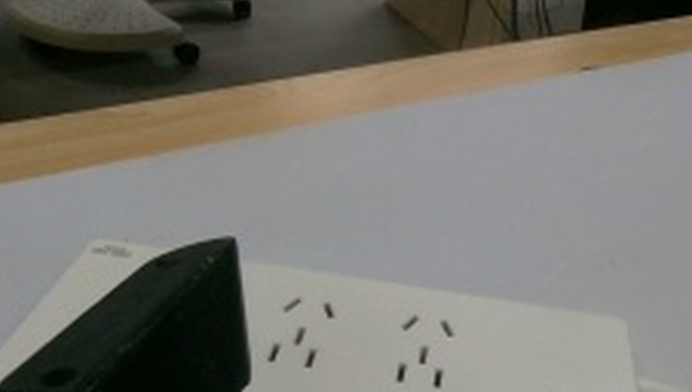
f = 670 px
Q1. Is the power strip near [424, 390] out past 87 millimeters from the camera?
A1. yes

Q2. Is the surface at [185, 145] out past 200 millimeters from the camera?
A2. yes

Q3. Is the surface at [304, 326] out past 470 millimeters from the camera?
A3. no

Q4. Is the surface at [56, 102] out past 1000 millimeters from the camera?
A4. yes

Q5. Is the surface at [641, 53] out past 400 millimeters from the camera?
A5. yes

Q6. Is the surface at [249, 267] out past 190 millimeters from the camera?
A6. yes

